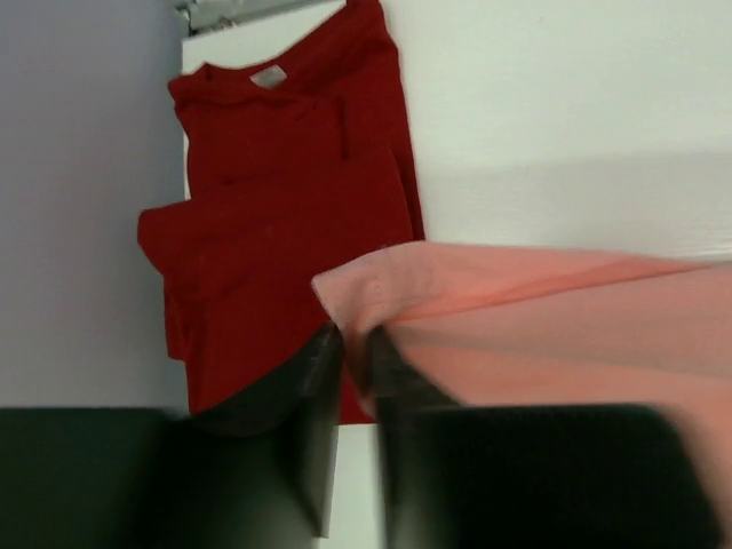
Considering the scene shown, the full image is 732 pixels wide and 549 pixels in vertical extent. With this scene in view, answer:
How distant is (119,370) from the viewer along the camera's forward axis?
1.143 feet

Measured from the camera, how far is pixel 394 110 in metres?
0.320

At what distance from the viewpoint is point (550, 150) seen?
28.8 cm

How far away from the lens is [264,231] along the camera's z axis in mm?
318

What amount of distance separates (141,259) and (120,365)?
0.087 meters

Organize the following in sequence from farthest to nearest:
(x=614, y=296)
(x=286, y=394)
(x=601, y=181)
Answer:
(x=601, y=181), (x=614, y=296), (x=286, y=394)

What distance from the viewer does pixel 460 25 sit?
12.26 inches

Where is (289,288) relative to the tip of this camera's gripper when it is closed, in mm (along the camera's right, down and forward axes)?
(-50, -11, 169)

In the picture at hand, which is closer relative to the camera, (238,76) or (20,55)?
(20,55)

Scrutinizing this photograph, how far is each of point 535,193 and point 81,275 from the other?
12.76 inches

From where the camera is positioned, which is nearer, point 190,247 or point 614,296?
point 614,296

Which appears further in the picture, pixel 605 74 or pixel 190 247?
pixel 190 247

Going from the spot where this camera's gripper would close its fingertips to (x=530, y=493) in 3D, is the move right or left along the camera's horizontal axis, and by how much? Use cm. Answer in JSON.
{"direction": "right", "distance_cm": 1.7}

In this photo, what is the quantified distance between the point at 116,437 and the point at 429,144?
0.310 metres

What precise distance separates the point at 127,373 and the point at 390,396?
33.9 centimetres

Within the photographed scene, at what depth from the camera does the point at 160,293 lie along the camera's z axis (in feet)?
1.264

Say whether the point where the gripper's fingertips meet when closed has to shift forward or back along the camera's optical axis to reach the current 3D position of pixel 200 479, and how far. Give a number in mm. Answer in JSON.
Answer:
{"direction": "back", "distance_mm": 107}

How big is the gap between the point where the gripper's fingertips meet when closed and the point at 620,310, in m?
0.162

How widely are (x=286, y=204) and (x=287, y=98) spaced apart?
86mm

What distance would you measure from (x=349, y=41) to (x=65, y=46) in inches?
8.08

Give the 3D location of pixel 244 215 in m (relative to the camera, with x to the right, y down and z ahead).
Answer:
(-0.090, -0.047, 0.321)

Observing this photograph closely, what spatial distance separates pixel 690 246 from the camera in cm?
25.9

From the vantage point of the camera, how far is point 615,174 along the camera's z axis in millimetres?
275

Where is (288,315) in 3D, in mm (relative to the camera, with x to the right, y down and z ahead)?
(-57, 24, 319)

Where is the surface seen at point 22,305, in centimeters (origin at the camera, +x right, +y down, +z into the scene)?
(-22.4, 1.6, 28.5)

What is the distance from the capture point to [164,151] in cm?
39.7

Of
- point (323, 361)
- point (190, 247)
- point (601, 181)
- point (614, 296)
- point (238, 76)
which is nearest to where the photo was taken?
point (323, 361)
